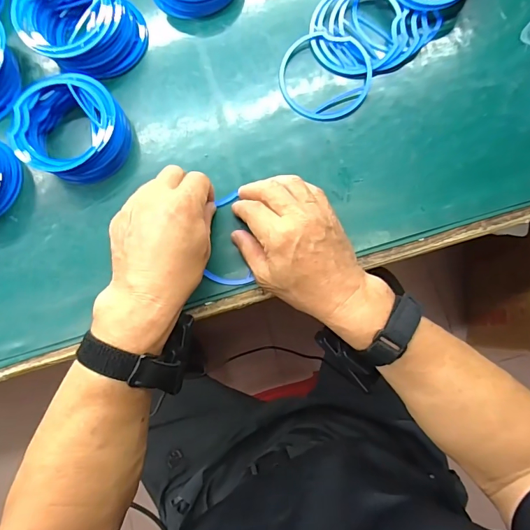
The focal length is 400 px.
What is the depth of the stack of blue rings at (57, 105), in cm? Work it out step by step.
Endpoints: (11, 132), (132, 132)
True size ≈ 11.9 cm
Size in pixels = 132 − 11 = 121 px
Distance = focal length × true size / size in pixels = 400 × 11.9 / 121 = 39.3 cm
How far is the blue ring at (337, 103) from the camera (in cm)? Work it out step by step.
Endpoints: (278, 76), (373, 76)
True size ≈ 9.7 cm
Size in pixels = 373 − 278 = 95 px
Distance = focal length × true size / size in pixels = 400 × 9.7 / 95 = 40.8 cm
